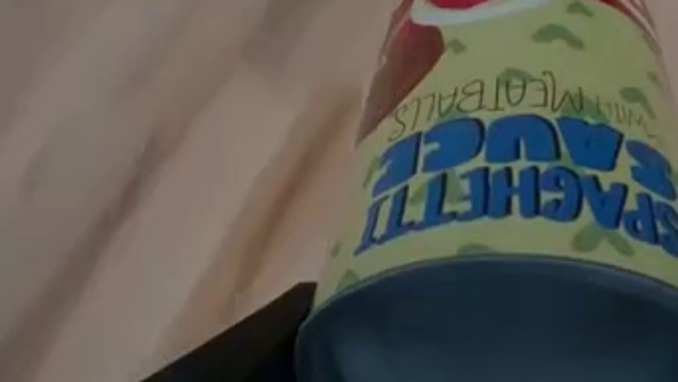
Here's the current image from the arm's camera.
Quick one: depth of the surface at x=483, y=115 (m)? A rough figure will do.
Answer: 0.09 metres
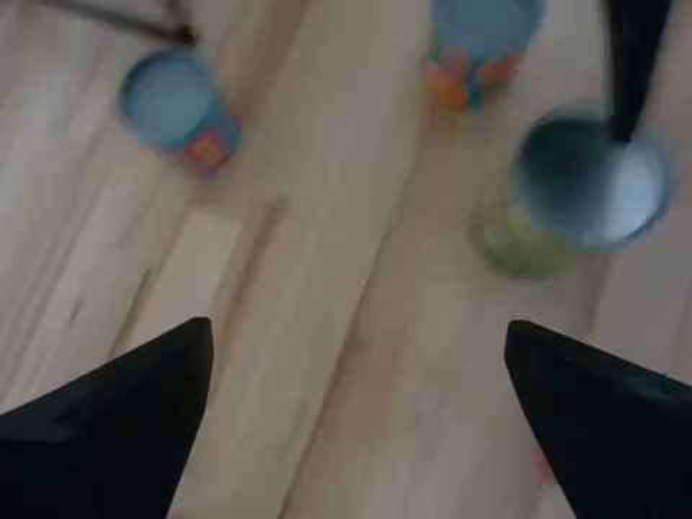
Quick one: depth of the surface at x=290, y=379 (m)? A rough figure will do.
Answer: 0.30 metres
